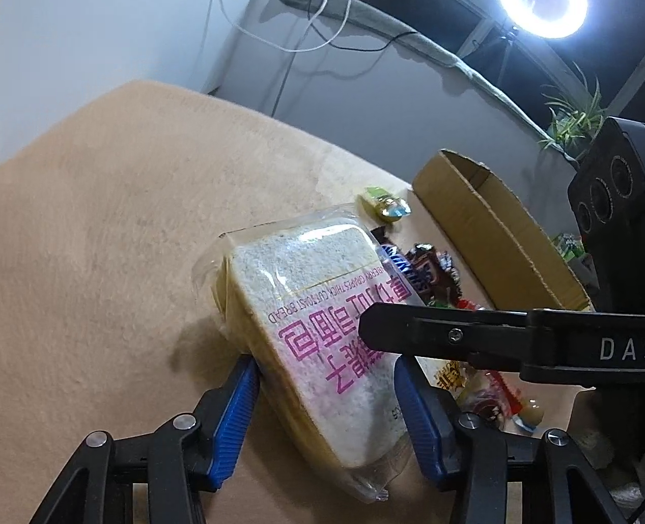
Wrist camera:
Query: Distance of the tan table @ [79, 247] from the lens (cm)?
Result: 13.9cm
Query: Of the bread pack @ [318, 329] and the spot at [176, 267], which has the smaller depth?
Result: the bread pack @ [318, 329]
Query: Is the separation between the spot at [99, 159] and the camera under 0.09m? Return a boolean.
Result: false
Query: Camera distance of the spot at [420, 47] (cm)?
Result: 55.1cm
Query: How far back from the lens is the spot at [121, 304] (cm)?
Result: 13.4cm
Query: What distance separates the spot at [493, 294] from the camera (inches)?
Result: 11.5in
